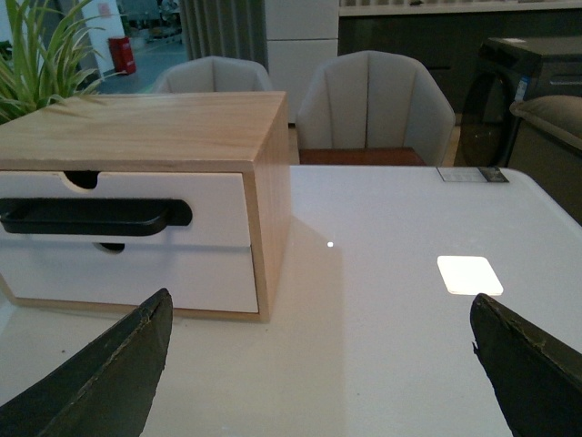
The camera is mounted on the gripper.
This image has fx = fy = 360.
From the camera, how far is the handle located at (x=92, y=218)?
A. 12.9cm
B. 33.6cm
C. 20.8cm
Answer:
B. 33.6cm
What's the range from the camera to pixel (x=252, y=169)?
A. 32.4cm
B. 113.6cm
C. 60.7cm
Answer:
A. 32.4cm
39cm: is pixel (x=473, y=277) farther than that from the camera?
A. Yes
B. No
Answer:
A. Yes
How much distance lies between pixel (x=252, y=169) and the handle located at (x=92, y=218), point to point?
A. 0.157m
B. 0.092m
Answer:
A. 0.157m
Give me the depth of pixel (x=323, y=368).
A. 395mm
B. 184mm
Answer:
A. 395mm
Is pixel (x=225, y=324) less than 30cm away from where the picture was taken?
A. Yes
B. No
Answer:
B. No
